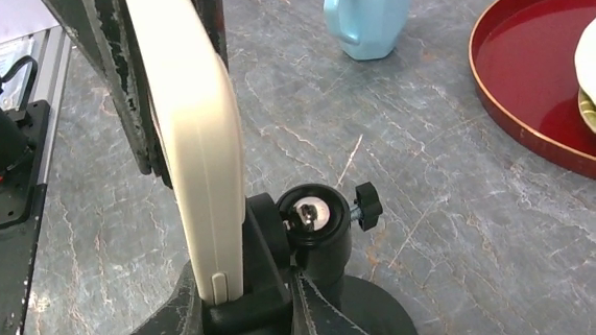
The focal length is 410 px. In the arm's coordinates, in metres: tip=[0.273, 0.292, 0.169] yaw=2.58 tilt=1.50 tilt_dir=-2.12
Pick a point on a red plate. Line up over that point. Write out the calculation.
Red plate: pixel (525, 38)
Going straight down, the gripper lands at: (254, 278)
Error right in the picture ~ 0.262 m
Error up in the picture ~ 0.328 m
Picture right, in the arm's axes = (cos(yaw), sin(yaw)) = (cos(2.58), sin(2.58)) = (-0.846, 0.533)
Picture up, in the arm's axes = (-sin(yaw), cos(yaw)) = (-0.533, -0.846)
Move = error right * picture right + error up * picture up = 0.262 * (-0.846, 0.533) + 0.328 * (-0.533, -0.846) = (-0.396, -0.138) m
Target = tip + move = (0.273, 0.292) + (-0.396, -0.138) = (-0.123, 0.154) m
Distance to move = sqrt((-0.396)**2 + (-0.138)**2) = 0.419 m
Lined up already (within 0.02 m)? 0.419 >= 0.02, so no
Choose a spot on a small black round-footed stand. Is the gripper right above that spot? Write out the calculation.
Small black round-footed stand: pixel (316, 212)
Going straight down, the gripper lands at: (254, 278)
Error right in the picture ~ 0.025 m
Error up in the picture ~ 0.015 m
Picture right, in the arm's axes = (cos(yaw), sin(yaw)) = (cos(2.58), sin(2.58)) = (-0.846, 0.533)
Picture up, in the arm's axes = (-sin(yaw), cos(yaw)) = (-0.533, -0.846)
Move = error right * picture right + error up * picture up = 0.025 * (-0.846, 0.533) + 0.015 * (-0.533, -0.846) = (-0.029, 0.001) m
Target = tip + move = (0.273, 0.292) + (-0.029, 0.001) = (0.244, 0.293) m
Distance to move = sqrt((-0.029)**2 + 0.001**2) = 0.029 m
Lined up (within 0.02 m)? 0.029 >= 0.02, so no
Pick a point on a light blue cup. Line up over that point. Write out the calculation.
Light blue cup: pixel (367, 1)
Going straight down, the gripper lands at: (254, 278)
Error right in the picture ~ 0.097 m
Error up in the picture ~ 0.325 m
Picture right, in the arm's axes = (cos(yaw), sin(yaw)) = (cos(2.58), sin(2.58)) = (-0.846, 0.533)
Picture up, in the arm's axes = (-sin(yaw), cos(yaw)) = (-0.533, -0.846)
Move = error right * picture right + error up * picture up = 0.097 * (-0.846, 0.533) + 0.325 * (-0.533, -0.846) = (-0.255, -0.223) m
Target = tip + move = (0.273, 0.292) + (-0.255, -0.223) = (0.018, 0.069) m
Distance to move = sqrt((-0.255)**2 + (-0.223)**2) = 0.339 m
Lined up already (within 0.02 m)? 0.339 >= 0.02, so no
